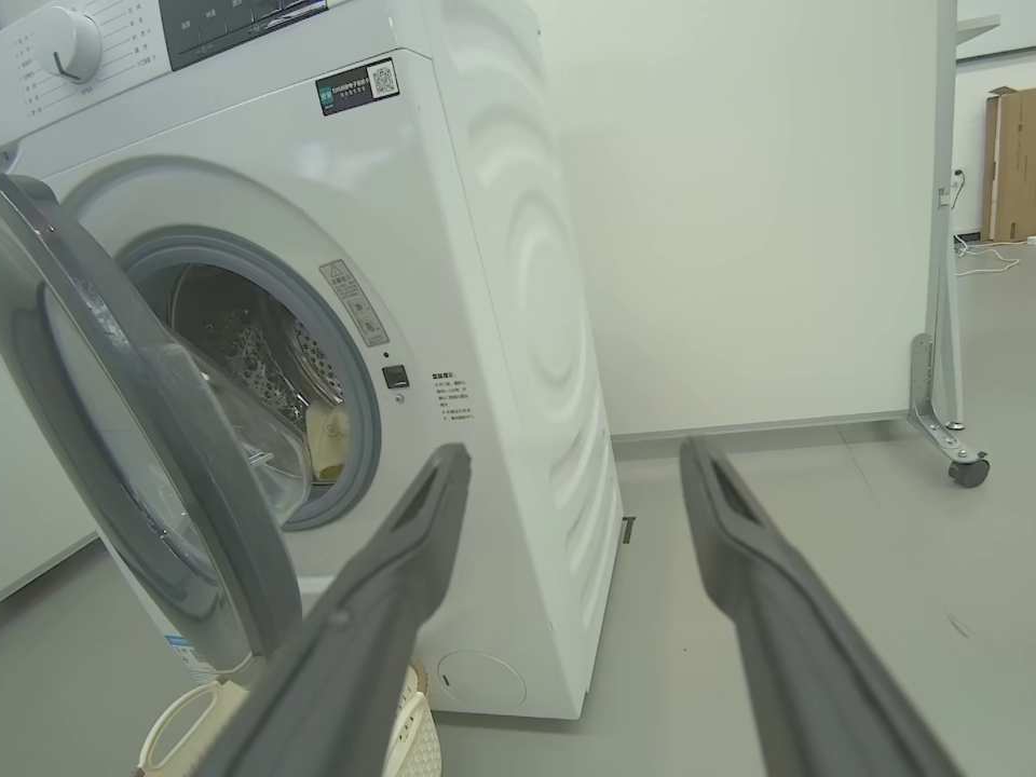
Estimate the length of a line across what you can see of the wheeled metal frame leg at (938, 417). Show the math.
Actual size ≈ 26.4 cm
Opposite edges: (910, 356), (970, 486)
Apparent size = sqrt((970 - 910)^2 + (486 - 356)^2) = 143 px
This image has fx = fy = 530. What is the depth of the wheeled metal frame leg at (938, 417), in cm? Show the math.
Depth = focal length * actual size / apparent size = 530 * 26.4 / 143 = 97.8 cm
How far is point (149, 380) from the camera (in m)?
0.286
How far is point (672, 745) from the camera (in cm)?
58.9
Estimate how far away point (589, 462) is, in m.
0.752
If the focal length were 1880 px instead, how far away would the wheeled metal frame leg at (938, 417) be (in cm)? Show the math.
Depth = focal length * actual size / apparent size = 1880 * 26.4 / 143 = 347.1 cm
